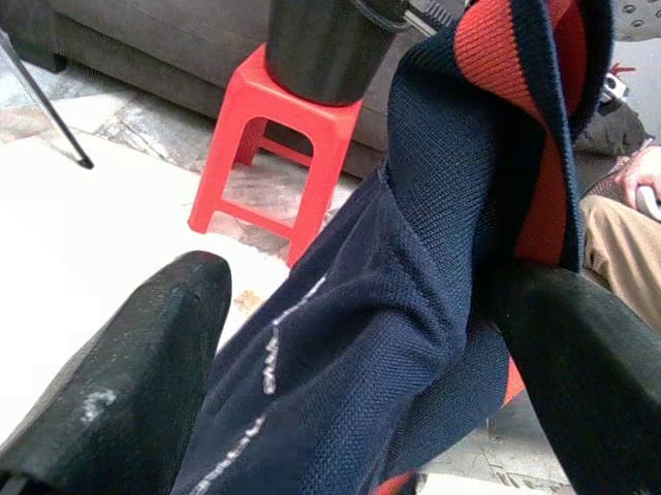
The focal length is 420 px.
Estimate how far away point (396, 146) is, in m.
0.085
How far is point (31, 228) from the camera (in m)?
0.908
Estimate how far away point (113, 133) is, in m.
1.171
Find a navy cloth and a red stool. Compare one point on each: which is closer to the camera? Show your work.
Navy cloth: pixel (368, 365), depth ≈ 7.5 cm
Red stool: pixel (255, 100), depth ≈ 84.7 cm
Comparison: 7.5 < 84.7
Closer to the camera: navy cloth
